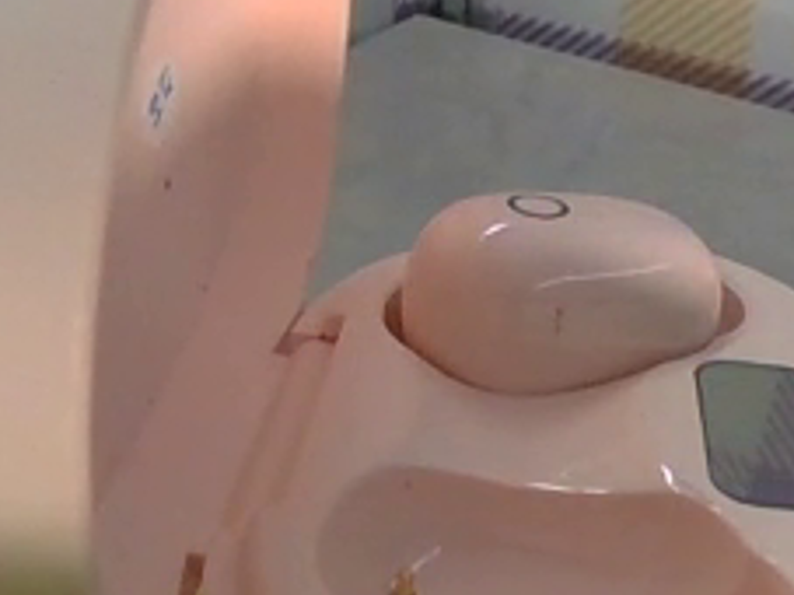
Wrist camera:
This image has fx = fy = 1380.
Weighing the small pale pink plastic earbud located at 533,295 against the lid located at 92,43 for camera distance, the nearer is the lid.
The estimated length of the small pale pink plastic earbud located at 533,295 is 20 millimeters.
